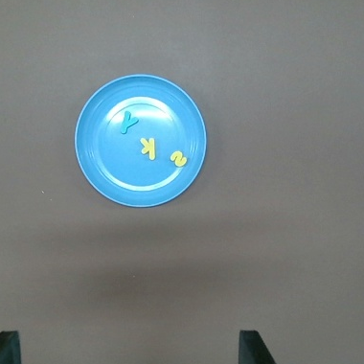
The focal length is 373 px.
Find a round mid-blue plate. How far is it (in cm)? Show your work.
Location: (103, 160)
Opposite edges: (140, 75), (140, 207)
Size in pixels = 207 − 75 = 132 px
True size ≈ 19.9 cm
Distance = focal length × true size / size in pixels = 373 × 19.9 / 132 = 56.2 cm
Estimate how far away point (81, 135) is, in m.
0.562
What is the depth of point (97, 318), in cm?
62.4
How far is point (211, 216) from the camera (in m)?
0.598
